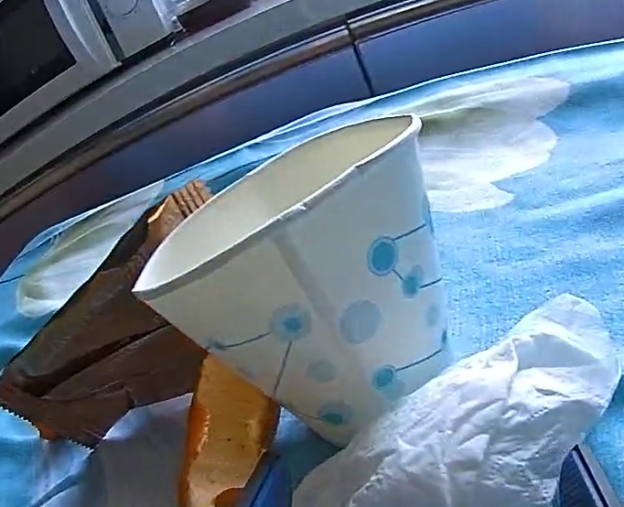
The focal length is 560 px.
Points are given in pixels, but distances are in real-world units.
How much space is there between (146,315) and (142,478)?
6.7cm

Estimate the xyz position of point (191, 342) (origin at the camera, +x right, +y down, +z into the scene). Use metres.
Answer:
(-0.042, 0.030, 0.192)

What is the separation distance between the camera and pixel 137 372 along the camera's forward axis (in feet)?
0.639

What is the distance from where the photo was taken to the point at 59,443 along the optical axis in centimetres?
23.9

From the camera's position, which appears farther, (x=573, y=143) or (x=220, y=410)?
(x=573, y=143)

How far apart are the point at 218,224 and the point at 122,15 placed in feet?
2.550

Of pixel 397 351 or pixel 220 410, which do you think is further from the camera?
pixel 220 410

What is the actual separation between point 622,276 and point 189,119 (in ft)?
1.917

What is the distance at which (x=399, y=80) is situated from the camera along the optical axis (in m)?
0.637

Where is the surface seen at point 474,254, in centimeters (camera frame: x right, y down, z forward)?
(6.4, 0.0, 21.8)

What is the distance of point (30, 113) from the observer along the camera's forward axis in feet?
2.777

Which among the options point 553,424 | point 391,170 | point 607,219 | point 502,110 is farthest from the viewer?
point 502,110

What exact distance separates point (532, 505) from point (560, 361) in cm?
3.8

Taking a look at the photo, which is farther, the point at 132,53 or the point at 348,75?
the point at 132,53

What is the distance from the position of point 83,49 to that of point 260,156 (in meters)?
0.553

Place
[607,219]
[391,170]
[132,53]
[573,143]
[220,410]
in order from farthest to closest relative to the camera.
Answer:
1. [132,53]
2. [573,143]
3. [607,219]
4. [220,410]
5. [391,170]

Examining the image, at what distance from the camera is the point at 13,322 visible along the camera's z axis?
388 millimetres

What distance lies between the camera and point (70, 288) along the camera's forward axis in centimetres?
38.7

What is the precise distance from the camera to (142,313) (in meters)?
0.178

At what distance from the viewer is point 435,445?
0.116 m

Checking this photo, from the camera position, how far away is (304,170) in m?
0.167

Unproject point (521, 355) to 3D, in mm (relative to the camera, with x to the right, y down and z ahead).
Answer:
(51, 25, 130)

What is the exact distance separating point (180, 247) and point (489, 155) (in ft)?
0.604
